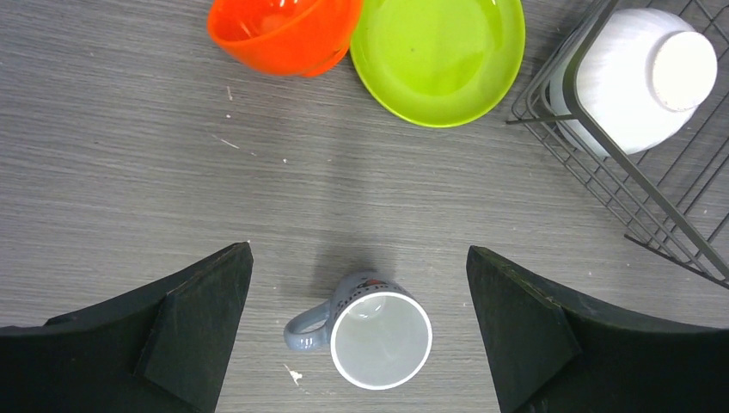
In this photo, the way the small orange bowl at (287,36) must go, left or right, to reach the white bowl at (646,72) is right.
In this shot, the vertical image direction of the rack at (682,198) with respect to the white bowl at (646,72) is down.
direction to move the rack at (682,198) to reach the small lime-green plate at (436,49), left or right: left
Pushing the white bowl at (646,72) to the rack at (682,198) moves it, in depth from the camera, farther
Pushing the small orange bowl at (287,36) to the small lime-green plate at (436,49) moves it, in depth from the camera, farther
Considering only the image's vertical axis, the way the rack at (682,198) lies from the small lime-green plate at (436,49) is down.
